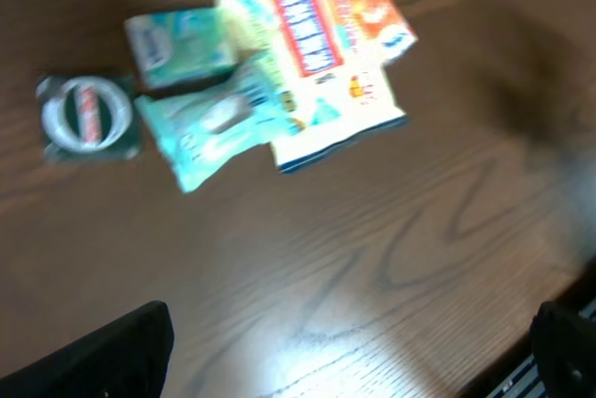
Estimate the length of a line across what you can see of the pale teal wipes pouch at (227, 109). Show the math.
Real size ≈ 10.4 cm
Endpoints: (159, 147), (271, 85)
Apparent size = √((271 - 159)² + (147 - 85)²) = 128 px
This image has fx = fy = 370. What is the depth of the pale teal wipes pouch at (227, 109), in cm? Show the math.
Depth = focal length × real size / apparent size = 370 × 10.4 / 128 = 30.1 cm
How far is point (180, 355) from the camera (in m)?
0.32
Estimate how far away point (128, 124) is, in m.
0.29
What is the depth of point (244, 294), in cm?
33.5
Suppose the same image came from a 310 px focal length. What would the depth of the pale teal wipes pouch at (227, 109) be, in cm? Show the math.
Depth = focal length × real size / apparent size = 310 × 10.4 / 128 = 25.2 cm
